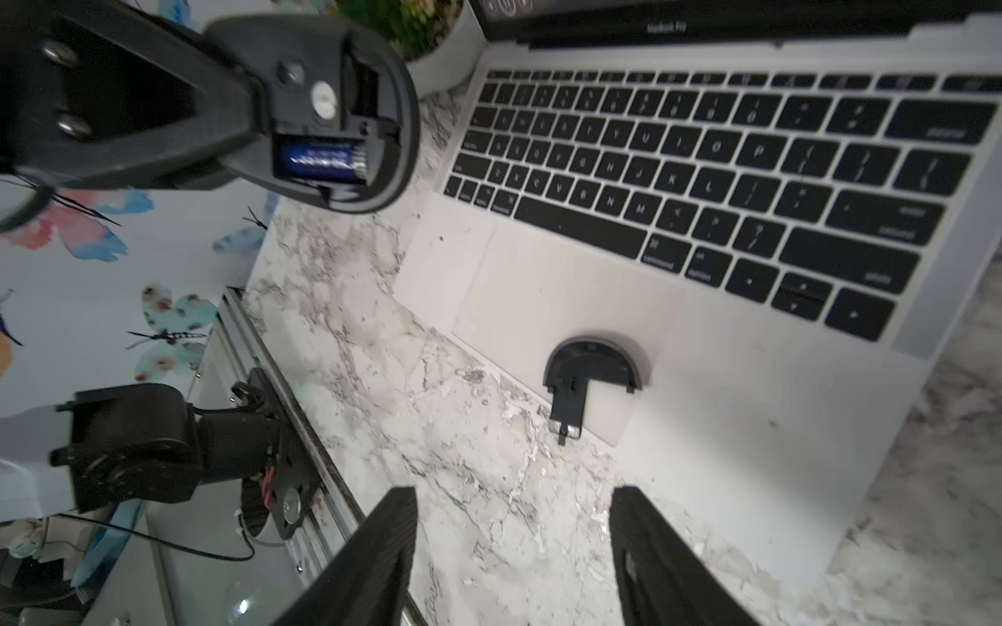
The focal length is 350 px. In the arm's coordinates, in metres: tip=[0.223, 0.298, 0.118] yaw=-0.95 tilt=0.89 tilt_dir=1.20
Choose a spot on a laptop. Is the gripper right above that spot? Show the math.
Laptop: at (718, 190)
Where the gripper would land: (628, 464)
Error right in the picture ≈ 0.055 m
Error up in the picture ≈ 0.124 m
Picture right, in the arm's axes = (cos(yaw), sin(yaw)) = (cos(-0.95), sin(-0.95)) = (0.582, -0.813)
Picture up, in the arm's axes = (-sin(yaw), cos(yaw)) = (0.813, 0.582)
Move = error right × picture right + error up × picture up = 0.055 × (0.582, -0.813) + 0.124 × (0.813, 0.582) = (0.133, 0.027) m
New position = tip + move = (0.223, 0.298) + (0.133, 0.027) = (0.356, 0.325) m
Length of the move = √(0.133² + 0.027²) = 0.136 m
Lined up (within 0.02 m)? 0.136 ≥ 0.02, so no
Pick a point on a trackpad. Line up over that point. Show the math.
Trackpad: at (551, 290)
Where the gripper would land: (628, 464)
Error right in the picture ≈ -0.040 m
Error up in the picture ≈ 0.092 m
Picture right, in the arm's axes = (cos(yaw), sin(yaw)) = (cos(-0.95), sin(-0.95)) = (0.582, -0.813)
Picture up, in the arm's axes = (-sin(yaw), cos(yaw)) = (0.813, 0.582)
Move = error right × picture right + error up × picture up = -0.040 × (0.582, -0.813) + 0.092 × (0.813, 0.582) = (0.052, 0.086) m
New position = tip + move = (0.223, 0.298) + (0.052, 0.086) = (0.275, 0.384) m
Length of the move = √(0.052² + 0.086²) = 0.100 m
Already lined up (within 0.02 m)? 0.100 ≥ 0.02, so no
